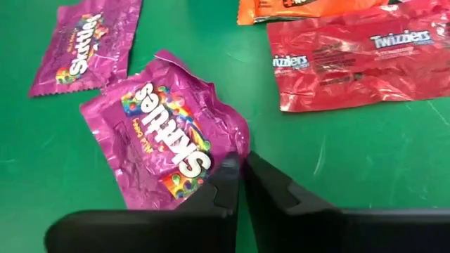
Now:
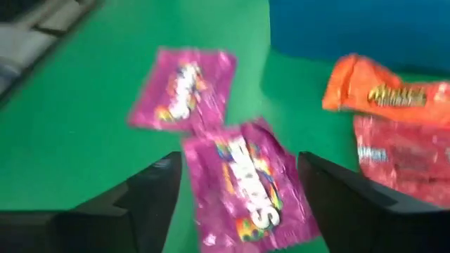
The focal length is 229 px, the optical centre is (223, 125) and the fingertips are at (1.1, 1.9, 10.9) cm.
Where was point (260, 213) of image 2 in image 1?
[187, 161]
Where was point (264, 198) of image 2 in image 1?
[187, 144]
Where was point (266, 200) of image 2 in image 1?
[190, 146]
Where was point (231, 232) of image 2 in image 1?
[161, 193]
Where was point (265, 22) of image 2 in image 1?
out of view
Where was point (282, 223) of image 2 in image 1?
[214, 164]
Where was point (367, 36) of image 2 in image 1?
out of view
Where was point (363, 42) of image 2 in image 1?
out of view
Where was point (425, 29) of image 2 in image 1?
out of view
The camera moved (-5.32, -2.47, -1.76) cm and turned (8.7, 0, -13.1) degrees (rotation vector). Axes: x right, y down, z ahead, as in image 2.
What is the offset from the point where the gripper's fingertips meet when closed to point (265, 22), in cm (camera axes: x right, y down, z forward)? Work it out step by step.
Same point in image 1: out of view, so can't triangulate
Estimated depth ≈ 23.0 cm
Right of the camera = (x − centre x) × depth ÷ focal length = (265 − 223) × 23.0 ÷ 229 = 4.2 cm
Down from the camera = (y − centre y) × depth ÷ focal length = (22 − 125) × 23.0 ÷ 229 = -10.3 cm
Offset = (right, down, depth) − fingertips = (4.2, -10.3, 23.0) − (1.1, 1.9, 10.9) = (3.1, -12.2, 12.1) cm
Between the fingers? no
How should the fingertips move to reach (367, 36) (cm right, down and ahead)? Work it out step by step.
Same point in image 1: out of view, so can't triangulate
Estimated depth ≈ 16.3 cm
Right of the camera ≈ 10.4 cm
Down from the camera ≈ -6.4 cm
Offset = (right, down, depth) − fingertips = (10.4, -6.4, 16.3) − (1.1, 1.9, 10.9) = (9.3, -8.3, 5.4) cm
Between the fingers? no
